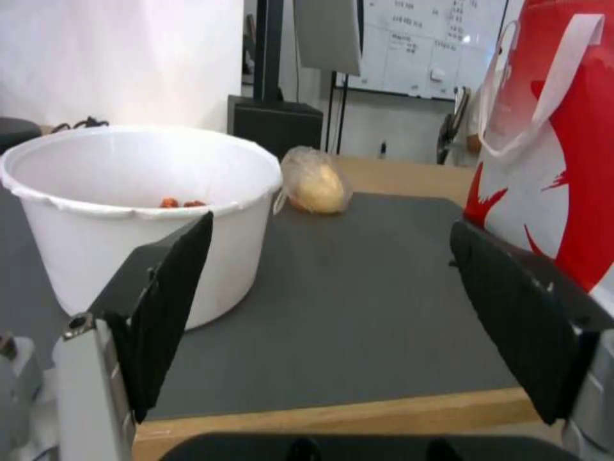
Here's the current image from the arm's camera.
1. i need the depth for the surface at (200, 84)
76 cm
2. Which one is more in the foreground, the knotted bag near (316, 180) or the surface at (553, 100)?
the surface at (553, 100)
3. Distance of the surface at (430, 268) from camera < 20 cm?
no
4. How long would a straight line from the knotted bag near (316, 180) to the surface at (558, 306) be?
42 cm
5. 40 cm — is the surface at (55, 297) closer than that to the camera?
yes
6. From where the camera is, is the surface at (488, 182) the more distant one compared to the surface at (469, 59)?
no
7. How far does the surface at (558, 306) lie from the point of view of this shot?
8 cm
8. I want to know how far the surface at (430, 268) is from the surface at (469, 59).
325 cm
